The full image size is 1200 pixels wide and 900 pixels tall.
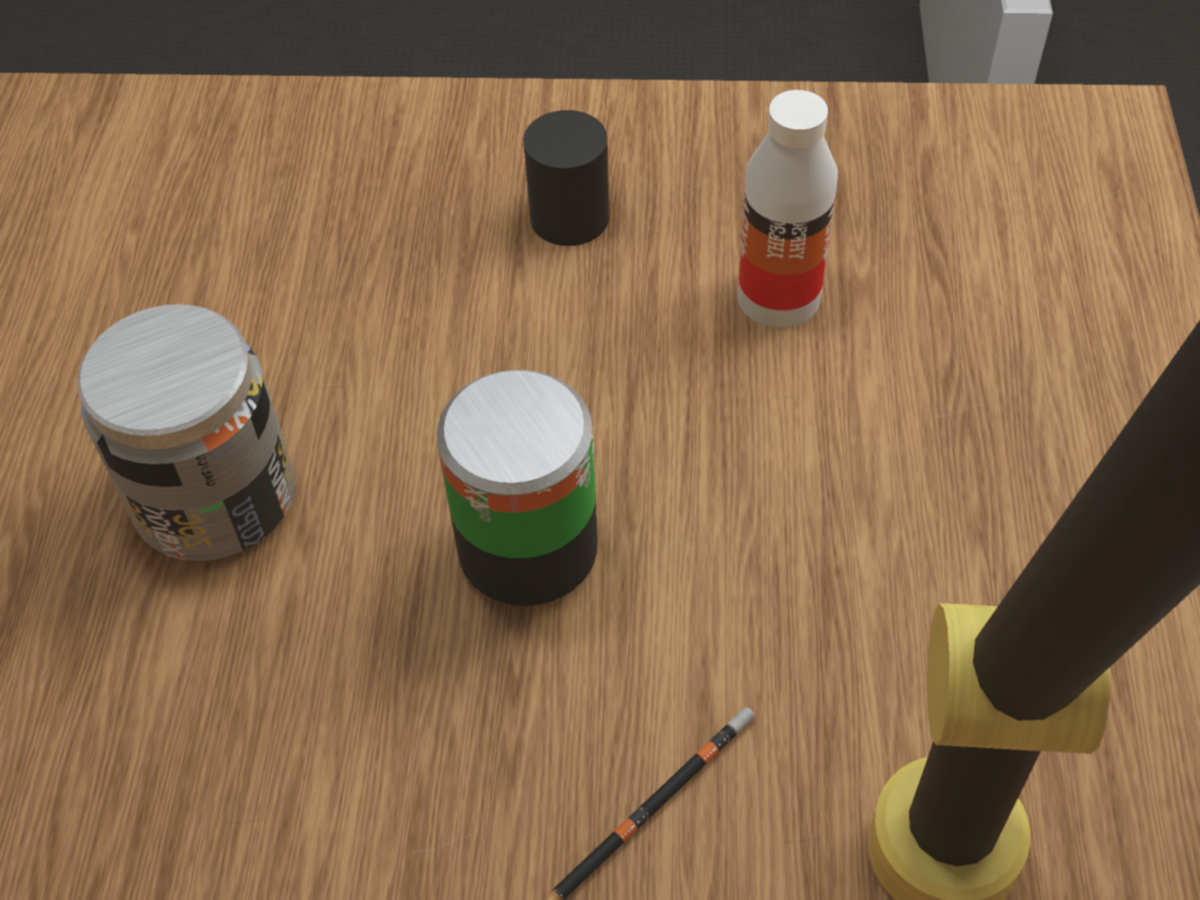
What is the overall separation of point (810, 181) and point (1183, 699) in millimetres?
323

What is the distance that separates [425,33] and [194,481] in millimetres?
1882

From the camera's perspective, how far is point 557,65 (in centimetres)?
244.0

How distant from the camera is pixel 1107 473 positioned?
378 mm

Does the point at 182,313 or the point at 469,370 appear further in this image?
the point at 469,370

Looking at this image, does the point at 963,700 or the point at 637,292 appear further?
the point at 637,292

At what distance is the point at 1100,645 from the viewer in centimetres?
44.9

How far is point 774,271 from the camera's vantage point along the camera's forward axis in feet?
2.819

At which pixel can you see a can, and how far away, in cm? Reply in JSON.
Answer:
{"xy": [520, 486], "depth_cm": 70.2}

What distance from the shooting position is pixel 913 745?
0.738 metres

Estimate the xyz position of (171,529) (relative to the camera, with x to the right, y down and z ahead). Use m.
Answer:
(-0.219, 0.041, 0.780)

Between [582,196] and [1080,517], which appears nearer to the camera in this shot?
[1080,517]

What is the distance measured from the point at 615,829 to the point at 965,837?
0.535 feet

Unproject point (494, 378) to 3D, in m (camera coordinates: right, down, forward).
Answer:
(-0.051, -0.035, 0.738)

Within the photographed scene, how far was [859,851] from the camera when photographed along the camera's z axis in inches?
27.87

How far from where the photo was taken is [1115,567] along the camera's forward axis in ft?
1.295

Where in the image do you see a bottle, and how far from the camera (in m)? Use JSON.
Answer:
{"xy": [787, 214], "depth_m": 0.822}

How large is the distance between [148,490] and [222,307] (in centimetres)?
19.4

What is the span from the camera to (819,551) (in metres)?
0.805
